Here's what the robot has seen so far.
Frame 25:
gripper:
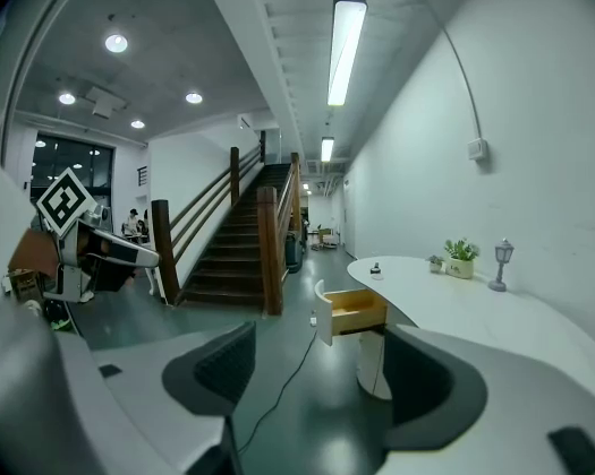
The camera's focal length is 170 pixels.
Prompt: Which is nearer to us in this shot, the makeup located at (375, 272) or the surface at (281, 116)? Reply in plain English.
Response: The makeup located at (375, 272) is the nearer one.

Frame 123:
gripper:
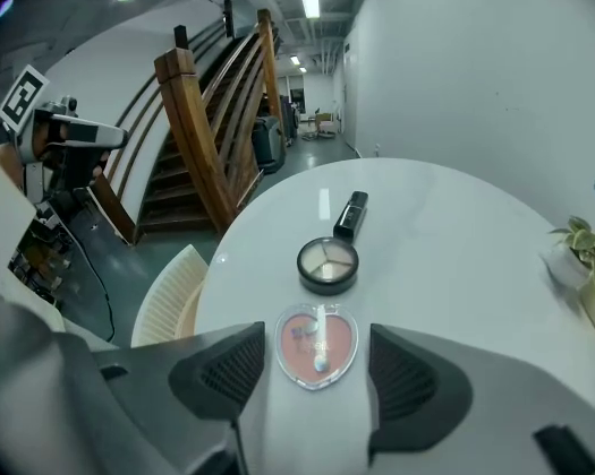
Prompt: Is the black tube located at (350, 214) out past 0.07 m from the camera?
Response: Yes

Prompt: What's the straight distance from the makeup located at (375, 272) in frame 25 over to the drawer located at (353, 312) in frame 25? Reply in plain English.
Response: The distance is about 0.21 m.

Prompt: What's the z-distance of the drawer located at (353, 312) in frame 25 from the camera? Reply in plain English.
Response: Maybe 0.66 m.

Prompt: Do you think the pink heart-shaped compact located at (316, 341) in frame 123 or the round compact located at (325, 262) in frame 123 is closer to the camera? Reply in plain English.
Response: The pink heart-shaped compact.

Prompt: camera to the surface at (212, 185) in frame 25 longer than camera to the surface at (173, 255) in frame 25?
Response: Yes

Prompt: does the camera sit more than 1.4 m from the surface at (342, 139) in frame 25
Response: Yes

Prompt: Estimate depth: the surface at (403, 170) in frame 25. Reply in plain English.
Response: About 1.33 m.

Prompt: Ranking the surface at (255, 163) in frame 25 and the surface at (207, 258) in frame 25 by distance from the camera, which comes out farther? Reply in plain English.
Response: The surface at (255, 163) in frame 25 lies farther out.

